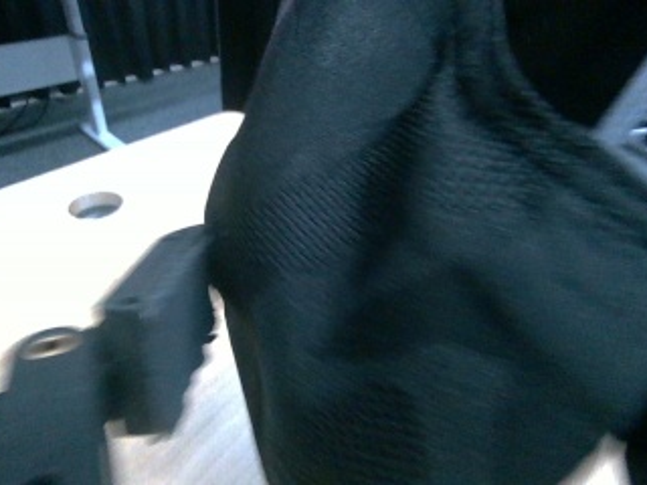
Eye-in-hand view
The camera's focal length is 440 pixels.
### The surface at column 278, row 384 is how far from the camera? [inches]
3.2 inches.

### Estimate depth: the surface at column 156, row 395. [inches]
2.8 inches.

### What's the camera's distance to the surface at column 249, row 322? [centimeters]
8.6 centimeters.

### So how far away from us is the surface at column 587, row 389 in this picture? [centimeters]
6.7 centimeters.

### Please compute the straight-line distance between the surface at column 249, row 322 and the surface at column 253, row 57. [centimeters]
148.3 centimeters.

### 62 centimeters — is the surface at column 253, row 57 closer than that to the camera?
Nope.

